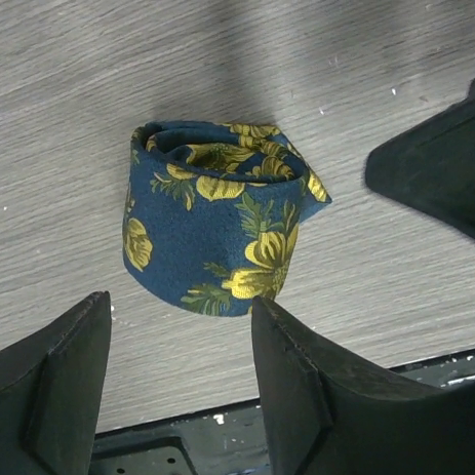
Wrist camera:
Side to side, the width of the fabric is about 70 mm.
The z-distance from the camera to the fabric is 155 mm.
